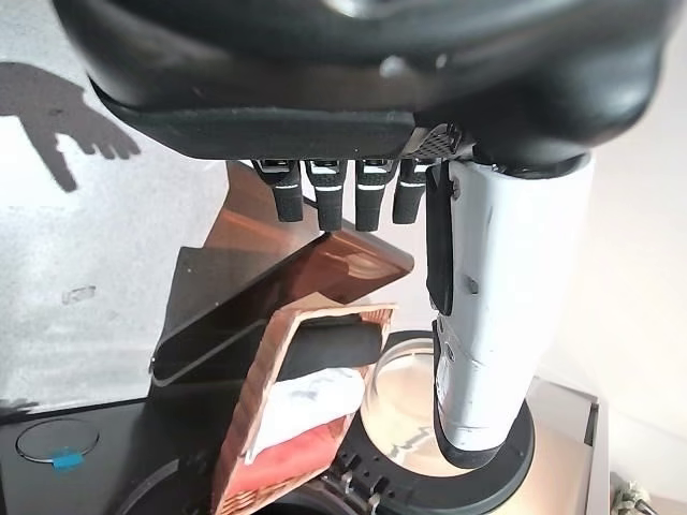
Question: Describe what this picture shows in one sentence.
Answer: A black and white robot hand reaches over an open container of rolled cloths, with dark and brown surfaces and a pale wall around it.

Question: Does the surface at <644, 217> or the basket located at <259, 398> sit farther from the camera?
Answer: the surface at <644, 217>

Question: Tell me if the surface at <593, 340> is farther away than the surface at <644, 234>.
Answer: yes

Question: The surface at <154, 470> vs the surface at <94, 382>: is the first one farther from the camera?
Answer: no

Question: the depth at the surface at <580, 362>?
Answer: 166.0 centimetres

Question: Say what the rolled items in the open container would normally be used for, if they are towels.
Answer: Towels are normally used for drying or wiping things.

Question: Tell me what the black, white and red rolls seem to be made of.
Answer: They seem to be made of soft fabric.

